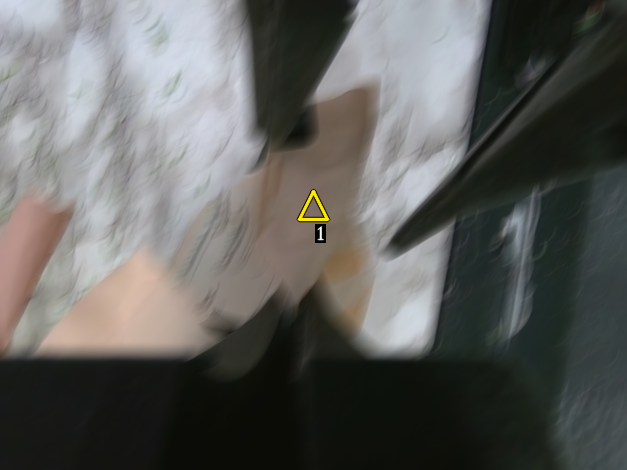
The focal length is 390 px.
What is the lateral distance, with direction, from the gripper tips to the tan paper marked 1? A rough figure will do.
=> right 6mm
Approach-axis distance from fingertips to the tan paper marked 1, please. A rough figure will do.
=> approx. 6mm
